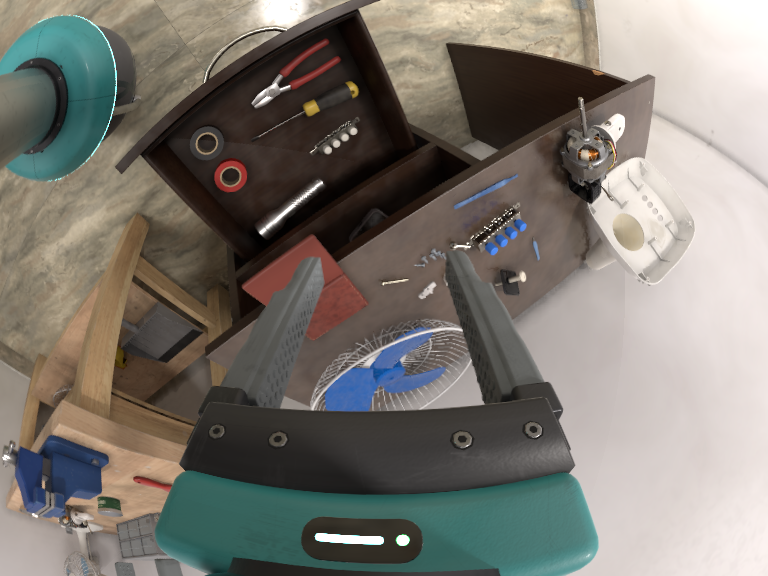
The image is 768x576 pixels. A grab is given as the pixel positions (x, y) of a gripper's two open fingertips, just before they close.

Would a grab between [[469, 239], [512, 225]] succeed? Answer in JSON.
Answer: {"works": true}

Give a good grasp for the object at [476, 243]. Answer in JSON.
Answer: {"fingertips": [[476, 229], [480, 255]]}

